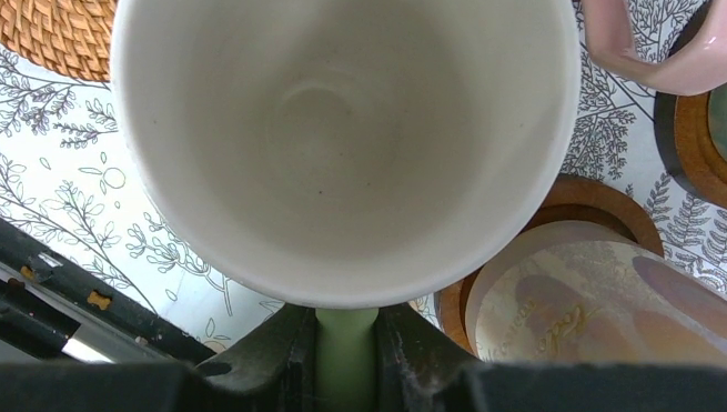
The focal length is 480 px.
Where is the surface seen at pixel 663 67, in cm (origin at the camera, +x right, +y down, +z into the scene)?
(6.8, -3.1, 11.0)

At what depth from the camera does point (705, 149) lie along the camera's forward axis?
8.43 inches

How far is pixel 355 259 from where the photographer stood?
100 millimetres

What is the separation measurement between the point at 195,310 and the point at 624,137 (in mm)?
213

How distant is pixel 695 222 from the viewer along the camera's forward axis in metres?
0.237

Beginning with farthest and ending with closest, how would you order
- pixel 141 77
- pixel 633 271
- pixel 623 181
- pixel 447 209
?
1. pixel 623 181
2. pixel 633 271
3. pixel 447 209
4. pixel 141 77

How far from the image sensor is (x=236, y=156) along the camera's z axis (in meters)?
0.116

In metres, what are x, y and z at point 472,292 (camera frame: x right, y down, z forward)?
(0.049, 0.039, 0.217)

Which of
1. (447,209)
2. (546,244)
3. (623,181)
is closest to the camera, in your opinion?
(447,209)

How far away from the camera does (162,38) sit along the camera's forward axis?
0.085 m

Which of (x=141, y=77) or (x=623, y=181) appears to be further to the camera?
(x=623, y=181)

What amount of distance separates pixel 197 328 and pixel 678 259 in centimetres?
24.1

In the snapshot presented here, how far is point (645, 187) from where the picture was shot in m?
0.228

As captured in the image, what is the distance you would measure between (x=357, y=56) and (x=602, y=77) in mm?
132

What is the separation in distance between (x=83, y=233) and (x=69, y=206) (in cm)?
1.3

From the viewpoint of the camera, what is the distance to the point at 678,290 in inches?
6.04

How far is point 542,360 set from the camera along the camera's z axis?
0.158 metres

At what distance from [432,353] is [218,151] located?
63mm

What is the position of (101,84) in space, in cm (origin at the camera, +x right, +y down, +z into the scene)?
(-10.4, -4.8, 18.8)

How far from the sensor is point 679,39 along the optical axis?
0.209 m

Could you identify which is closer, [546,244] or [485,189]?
[485,189]

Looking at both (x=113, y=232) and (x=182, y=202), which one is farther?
(x=113, y=232)

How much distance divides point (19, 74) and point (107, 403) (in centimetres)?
20.3
